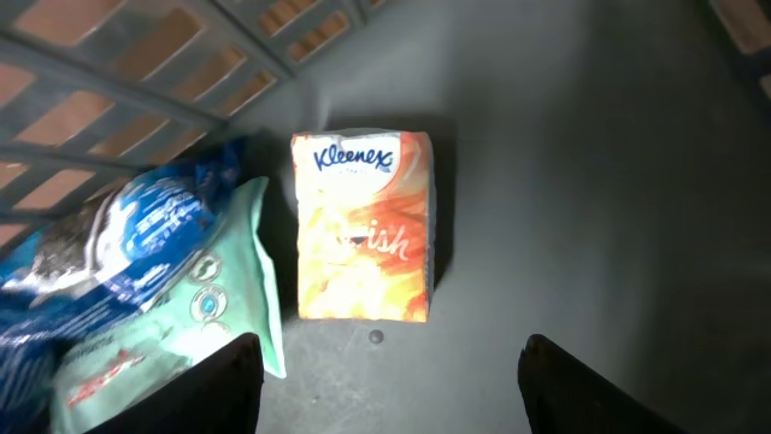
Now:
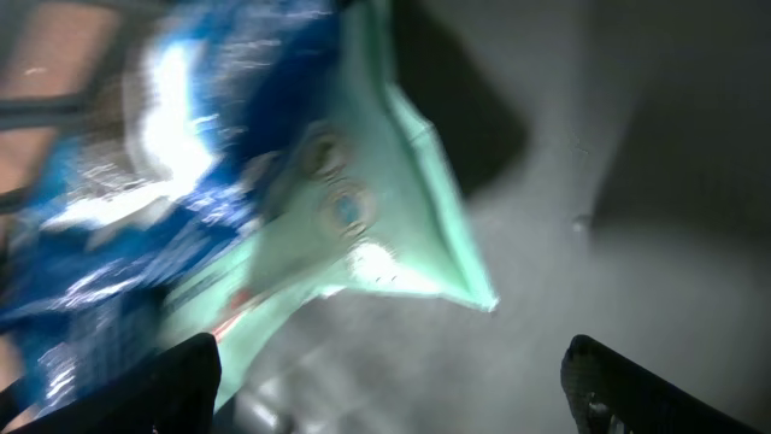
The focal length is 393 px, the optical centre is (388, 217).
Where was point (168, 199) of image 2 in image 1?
[98, 281]
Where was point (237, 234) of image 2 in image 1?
[138, 310]
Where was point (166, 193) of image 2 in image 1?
[97, 277]
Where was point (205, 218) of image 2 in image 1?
[119, 296]
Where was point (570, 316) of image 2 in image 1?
[367, 403]
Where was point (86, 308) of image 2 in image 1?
[10, 347]
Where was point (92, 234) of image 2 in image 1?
[36, 297]
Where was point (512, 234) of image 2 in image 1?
[332, 337]
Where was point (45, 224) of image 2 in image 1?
[4, 286]
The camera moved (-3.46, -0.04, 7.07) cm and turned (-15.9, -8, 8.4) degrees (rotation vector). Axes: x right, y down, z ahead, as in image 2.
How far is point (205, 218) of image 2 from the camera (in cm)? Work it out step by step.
Match in image 1: (119, 296)
Lens distortion: small
With the camera's turn undone = (119, 296) rotated by (15.9, 8, -8.4) degrees = (204, 215)
Disparity in y = 215 − 218 = -3 px, too small to triangulate
Depth ≈ 9.0 cm
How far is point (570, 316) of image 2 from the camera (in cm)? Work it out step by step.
Match in image 1: (367, 403)
Lens distortion: small
With the camera's turn undone = (367, 403) rotated by (15.9, 8, -8.4) degrees = (439, 280)
Disparity in x = 439 − 570 = -131 px
Pixels from centre = 439 − 388 = 51 px
Depth = (focal length × move right − pixels from centre × move ahead) ÷ disparity = (393 × (-3.46) − 51 × 7.07) ÷ (-131) = (-1359.78 − 360.57) ÷ (-131) = -1720.35 ÷ (-131) = 13.1 cm
